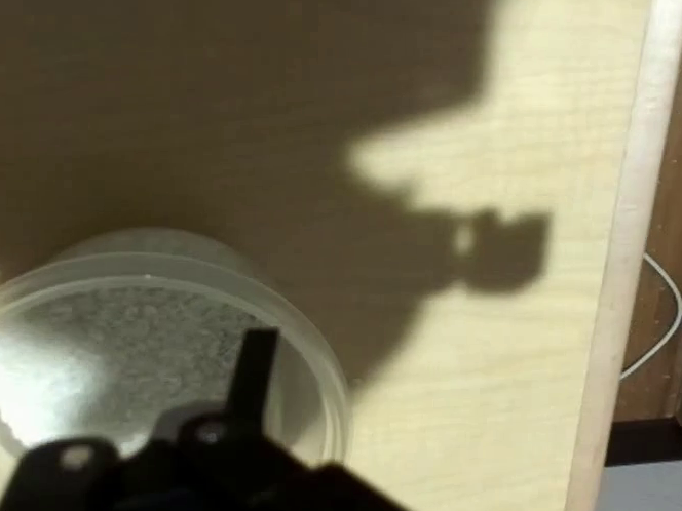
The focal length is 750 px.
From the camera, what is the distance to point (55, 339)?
279 millimetres

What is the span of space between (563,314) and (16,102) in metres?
0.25

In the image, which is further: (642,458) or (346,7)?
(642,458)

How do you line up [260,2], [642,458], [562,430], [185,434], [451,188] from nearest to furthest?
[185,434] < [260,2] < [451,188] < [562,430] < [642,458]

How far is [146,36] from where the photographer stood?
0.894ft

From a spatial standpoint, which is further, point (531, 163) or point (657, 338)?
point (657, 338)

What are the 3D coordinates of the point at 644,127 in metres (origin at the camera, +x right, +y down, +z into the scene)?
(0.130, -0.055, 0.324)

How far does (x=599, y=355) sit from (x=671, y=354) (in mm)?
1211

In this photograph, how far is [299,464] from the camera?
4.27 inches

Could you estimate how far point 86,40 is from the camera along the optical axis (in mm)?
270

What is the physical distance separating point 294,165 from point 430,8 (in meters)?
0.08

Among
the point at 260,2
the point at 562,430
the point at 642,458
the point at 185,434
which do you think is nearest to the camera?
the point at 185,434

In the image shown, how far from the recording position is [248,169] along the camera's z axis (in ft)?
0.98

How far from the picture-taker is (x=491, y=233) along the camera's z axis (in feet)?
1.08

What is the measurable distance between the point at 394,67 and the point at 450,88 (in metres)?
0.03

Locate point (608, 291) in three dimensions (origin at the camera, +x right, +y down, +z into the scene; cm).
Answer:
(12.4, 1.7, 35.1)

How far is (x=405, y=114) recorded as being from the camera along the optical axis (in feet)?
0.99

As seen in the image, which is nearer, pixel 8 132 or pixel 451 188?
pixel 8 132

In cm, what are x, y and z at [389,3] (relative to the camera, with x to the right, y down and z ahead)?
(1.8, -9.4, 28.3)

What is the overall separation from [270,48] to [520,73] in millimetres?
100

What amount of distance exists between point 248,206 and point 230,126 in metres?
0.03

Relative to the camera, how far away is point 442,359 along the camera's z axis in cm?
34.9

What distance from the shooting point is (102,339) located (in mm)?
280
